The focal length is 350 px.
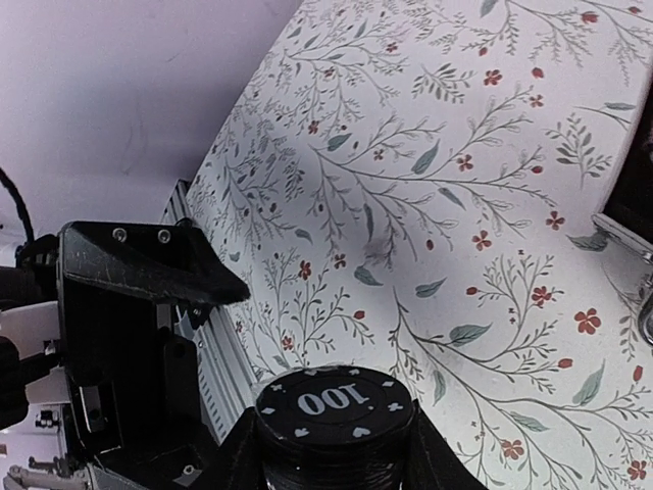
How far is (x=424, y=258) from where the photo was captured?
0.259m

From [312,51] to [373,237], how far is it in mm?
288

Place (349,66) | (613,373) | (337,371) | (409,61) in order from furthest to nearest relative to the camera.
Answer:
1. (349,66)
2. (409,61)
3. (613,373)
4. (337,371)

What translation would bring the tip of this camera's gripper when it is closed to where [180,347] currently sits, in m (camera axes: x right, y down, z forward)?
(-0.076, 0.000, 0.066)

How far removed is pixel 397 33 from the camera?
321 millimetres

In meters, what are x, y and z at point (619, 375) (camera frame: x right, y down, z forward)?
(0.173, 0.078, 0.145)

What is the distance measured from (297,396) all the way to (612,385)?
0.195 m

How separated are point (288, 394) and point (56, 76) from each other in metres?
0.627

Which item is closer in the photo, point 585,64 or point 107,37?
point 585,64

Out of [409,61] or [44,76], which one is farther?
[44,76]

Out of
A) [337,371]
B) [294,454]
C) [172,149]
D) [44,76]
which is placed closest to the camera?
[294,454]

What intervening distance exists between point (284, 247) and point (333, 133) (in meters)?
0.134

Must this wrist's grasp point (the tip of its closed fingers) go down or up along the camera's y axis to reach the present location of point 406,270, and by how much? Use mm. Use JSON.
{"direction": "up", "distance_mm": 31}

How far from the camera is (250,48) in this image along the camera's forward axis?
552 millimetres

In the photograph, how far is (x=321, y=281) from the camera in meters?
0.328

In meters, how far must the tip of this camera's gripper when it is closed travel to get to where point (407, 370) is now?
0.171

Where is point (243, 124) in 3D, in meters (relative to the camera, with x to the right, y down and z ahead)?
(-0.131, -0.183, 0.505)

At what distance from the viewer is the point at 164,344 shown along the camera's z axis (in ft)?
0.501

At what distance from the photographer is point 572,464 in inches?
5.85

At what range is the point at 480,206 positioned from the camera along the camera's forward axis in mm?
235

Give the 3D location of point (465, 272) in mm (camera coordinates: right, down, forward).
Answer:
(97, 20, 233)

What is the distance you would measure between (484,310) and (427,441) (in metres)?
0.174

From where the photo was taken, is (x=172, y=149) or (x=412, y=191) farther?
(x=172, y=149)

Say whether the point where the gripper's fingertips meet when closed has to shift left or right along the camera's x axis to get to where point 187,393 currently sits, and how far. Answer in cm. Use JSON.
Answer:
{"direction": "left", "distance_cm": 7.5}

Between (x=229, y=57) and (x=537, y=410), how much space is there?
2.135ft

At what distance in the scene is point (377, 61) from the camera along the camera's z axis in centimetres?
33.4

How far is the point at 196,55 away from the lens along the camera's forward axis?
51.3 cm
